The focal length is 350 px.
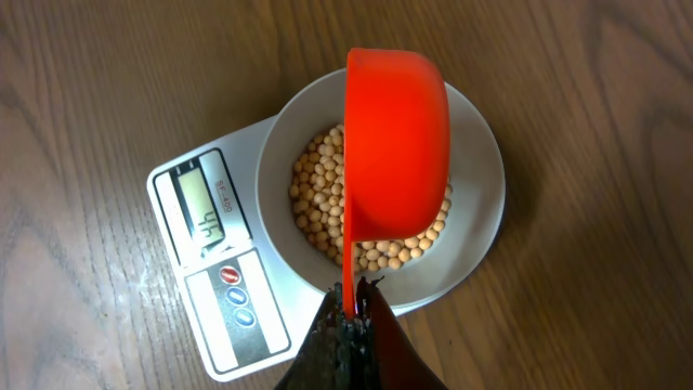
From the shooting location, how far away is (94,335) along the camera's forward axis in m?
0.25

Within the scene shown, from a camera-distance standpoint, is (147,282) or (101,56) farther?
(101,56)

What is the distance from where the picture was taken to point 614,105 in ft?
0.82

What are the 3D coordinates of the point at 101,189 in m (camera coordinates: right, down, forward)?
(-0.180, -0.003, 0.260)

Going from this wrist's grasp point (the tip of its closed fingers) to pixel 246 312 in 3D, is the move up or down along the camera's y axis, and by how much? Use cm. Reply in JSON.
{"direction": "down", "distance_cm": 4.2}

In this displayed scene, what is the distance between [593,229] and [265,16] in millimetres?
283

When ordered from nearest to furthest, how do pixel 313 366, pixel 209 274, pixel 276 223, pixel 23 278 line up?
1. pixel 313 366
2. pixel 276 223
3. pixel 209 274
4. pixel 23 278

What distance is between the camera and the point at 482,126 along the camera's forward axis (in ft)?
0.55

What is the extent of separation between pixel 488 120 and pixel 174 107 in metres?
0.23

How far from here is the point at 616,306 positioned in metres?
0.23

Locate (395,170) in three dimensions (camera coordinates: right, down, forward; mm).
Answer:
(14, -6, 94)

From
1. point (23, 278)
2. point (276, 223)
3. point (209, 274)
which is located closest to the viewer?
point (276, 223)

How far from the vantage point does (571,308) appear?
0.775 feet

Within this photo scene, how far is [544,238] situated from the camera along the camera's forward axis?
242mm

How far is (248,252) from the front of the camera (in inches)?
9.03

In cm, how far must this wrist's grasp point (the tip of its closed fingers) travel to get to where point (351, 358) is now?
2.9

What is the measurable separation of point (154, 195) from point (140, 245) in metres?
0.04

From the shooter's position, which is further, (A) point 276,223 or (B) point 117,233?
(B) point 117,233

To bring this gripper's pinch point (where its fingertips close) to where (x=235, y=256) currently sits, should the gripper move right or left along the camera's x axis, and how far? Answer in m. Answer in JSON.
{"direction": "left", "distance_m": 0.070}

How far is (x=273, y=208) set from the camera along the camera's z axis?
0.18m

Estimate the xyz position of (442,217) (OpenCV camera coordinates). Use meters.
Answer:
(0.057, 0.014, 0.202)

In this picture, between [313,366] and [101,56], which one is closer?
[313,366]

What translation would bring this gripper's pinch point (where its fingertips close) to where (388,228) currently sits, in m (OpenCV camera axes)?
(0.013, -0.025, 0.006)

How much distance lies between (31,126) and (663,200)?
18.35 inches

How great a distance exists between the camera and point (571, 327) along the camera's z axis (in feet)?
0.77

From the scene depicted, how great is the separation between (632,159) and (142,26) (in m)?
0.38

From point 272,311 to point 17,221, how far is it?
0.21m
